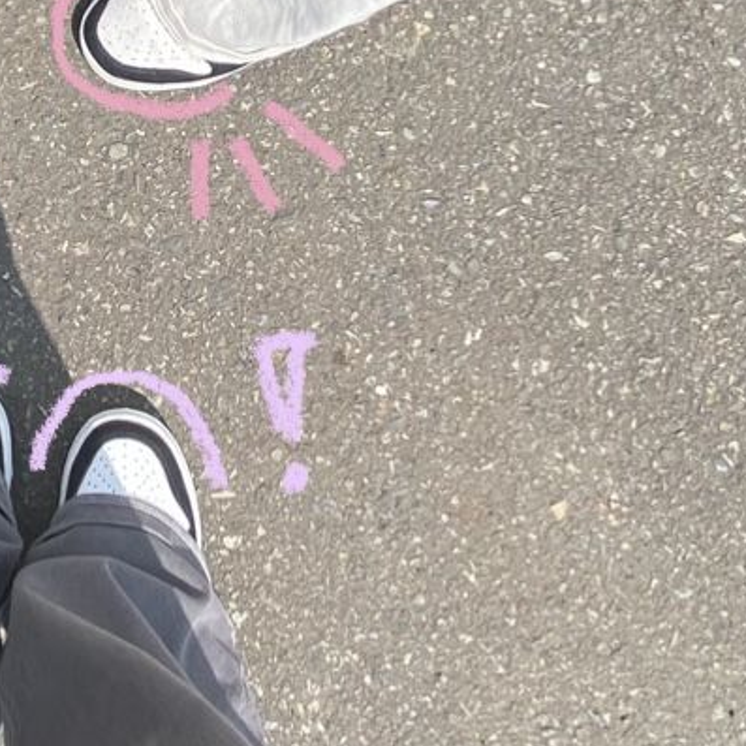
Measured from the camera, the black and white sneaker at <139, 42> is 111.6 centimeters away.
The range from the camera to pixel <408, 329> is 115.8 centimeters.
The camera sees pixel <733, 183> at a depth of 116.0 centimeters.
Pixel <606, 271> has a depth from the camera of 115.8 centimeters.
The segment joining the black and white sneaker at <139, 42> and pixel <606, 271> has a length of 39.5 centimeters.
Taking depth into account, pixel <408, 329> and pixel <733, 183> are 27.2 centimeters apart.
